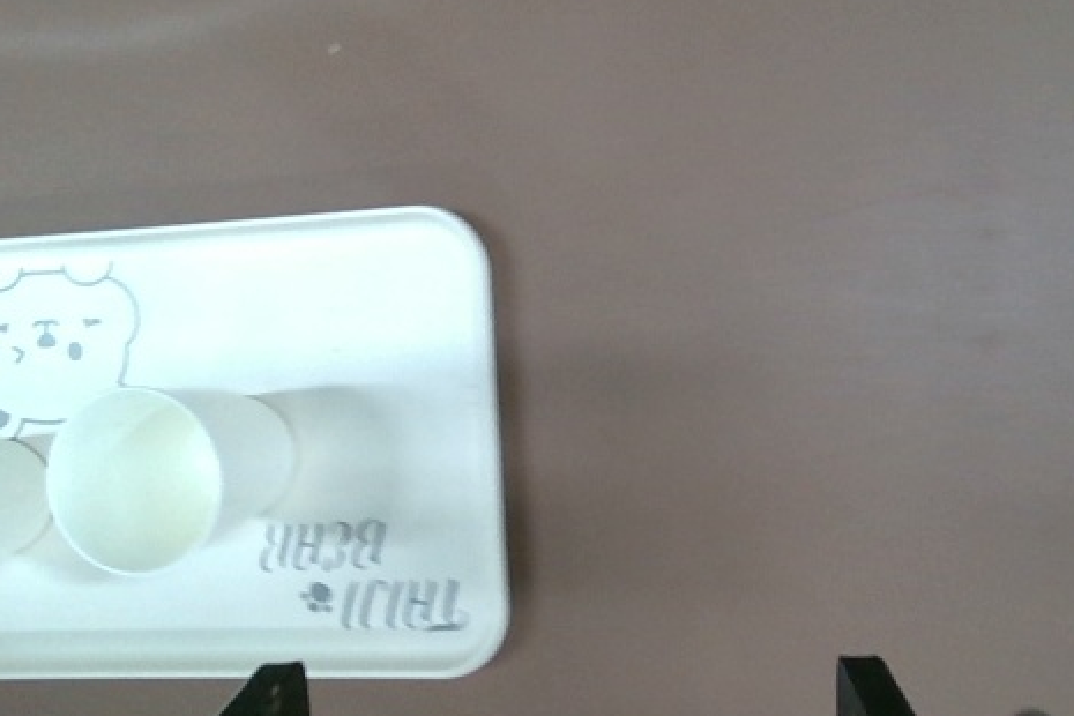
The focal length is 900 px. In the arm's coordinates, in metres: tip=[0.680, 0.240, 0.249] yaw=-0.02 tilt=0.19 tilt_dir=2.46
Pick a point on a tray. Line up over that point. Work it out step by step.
Tray: at (352, 319)
Where the gripper would land: (684, 476)
Offset right in the image ≈ -0.159 m
Offset up in the image ≈ 0.074 m
Image right, in the arm's axes = (cos(yaw), sin(yaw)) = (cos(-0.02), sin(-0.02)) = (1.000, -0.020)
Image up, in the arm's axes = (-sin(yaw), cos(yaw)) = (0.020, 1.000)
Move = offset right * image right + offset up * image up = -0.159 * (1.000, -0.020) + 0.074 * (0.020, 1.000) = (-0.158, 0.077) m
Target = tip + move = (0.680, 0.240) + (-0.158, 0.077) = (0.522, 0.317) m
Distance to move = sqrt((-0.158)^2 + 0.077^2) = 0.176 m
Lined up already (within 0.02 m)? 0.176 >= 0.02, so no
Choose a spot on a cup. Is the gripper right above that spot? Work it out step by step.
Cup: at (155, 470)
Where the gripper would land: (684, 476)
Offset right in the image ≈ -0.246 m
Offset up in the image ≈ 0.004 m
Image right, in the arm's axes = (cos(yaw), sin(yaw)) = (cos(-0.02), sin(-0.02)) = (1.000, -0.020)
Image up, in the arm's axes = (-sin(yaw), cos(yaw)) = (0.020, 1.000)
Move = offset right * image right + offset up * image up = -0.246 * (1.000, -0.020) + 0.004 * (0.020, 1.000) = (-0.246, 0.009) m
Target = tip + move = (0.680, 0.240) + (-0.246, 0.009) = (0.434, 0.249) m
Distance to move = sqrt((-0.246)^2 + 0.009^2) = 0.246 m
Lined up (within 0.02 m)? 0.246 >= 0.02, so no
